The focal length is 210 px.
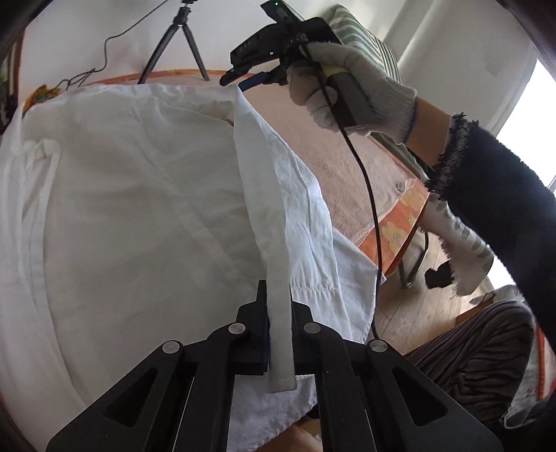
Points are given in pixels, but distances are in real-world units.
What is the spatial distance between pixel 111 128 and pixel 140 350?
0.716 feet

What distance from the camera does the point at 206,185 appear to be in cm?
18.4

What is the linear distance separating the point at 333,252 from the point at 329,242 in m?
0.01

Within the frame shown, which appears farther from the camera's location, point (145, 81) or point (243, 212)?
point (145, 81)

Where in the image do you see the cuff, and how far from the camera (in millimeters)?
(280, 348), 76 millimeters

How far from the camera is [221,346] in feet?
0.22

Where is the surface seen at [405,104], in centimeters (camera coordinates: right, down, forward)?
(12.6, -12.0, 15.1)

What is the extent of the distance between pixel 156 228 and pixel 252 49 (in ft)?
0.71

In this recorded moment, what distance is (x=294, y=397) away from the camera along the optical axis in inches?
4.44

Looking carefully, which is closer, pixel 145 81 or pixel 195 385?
pixel 195 385

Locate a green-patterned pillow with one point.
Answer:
[365, 38]

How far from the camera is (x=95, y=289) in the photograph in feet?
0.32

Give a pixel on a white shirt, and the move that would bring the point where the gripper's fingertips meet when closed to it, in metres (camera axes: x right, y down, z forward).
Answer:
(139,195), offset (-0.108, -0.062, 0.015)

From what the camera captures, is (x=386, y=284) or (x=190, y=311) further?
(x=386, y=284)

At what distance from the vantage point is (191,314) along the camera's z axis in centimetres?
11.5

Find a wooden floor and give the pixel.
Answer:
(417, 299)

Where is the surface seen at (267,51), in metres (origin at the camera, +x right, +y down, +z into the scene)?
(-0.008, -0.204, 0.183)

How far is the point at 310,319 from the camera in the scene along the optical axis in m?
0.09

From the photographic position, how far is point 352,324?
15.4 centimetres

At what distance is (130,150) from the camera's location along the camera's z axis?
0.16 m

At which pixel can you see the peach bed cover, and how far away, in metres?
(334, 153), 0.337 metres

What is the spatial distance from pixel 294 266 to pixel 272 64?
0.76 metres
